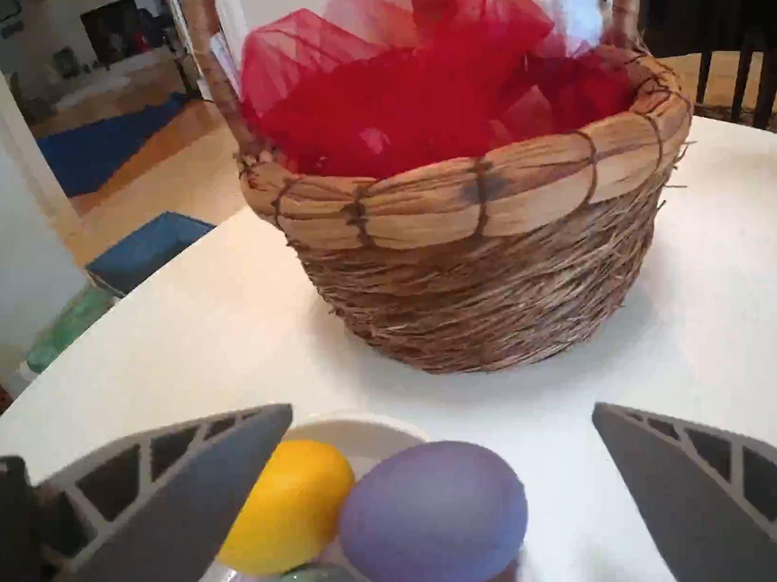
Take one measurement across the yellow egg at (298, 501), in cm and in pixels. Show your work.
Actual size ≈ 4.7 cm
Opposite edges: (260, 576), (329, 444)
Size in pixels = √((329 - 260)² + (576 - 444)²) = 149 px
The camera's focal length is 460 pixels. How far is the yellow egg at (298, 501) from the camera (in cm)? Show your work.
Depth = focal length × actual size / size in pixels = 460 × 4.7 / 149 = 14.5 cm
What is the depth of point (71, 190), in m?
2.63
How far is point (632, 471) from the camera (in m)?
0.09
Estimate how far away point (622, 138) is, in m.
0.17
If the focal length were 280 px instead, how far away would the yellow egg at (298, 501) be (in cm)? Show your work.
Depth = focal length × actual size / size in pixels = 280 × 4.7 / 149 = 8.8 cm
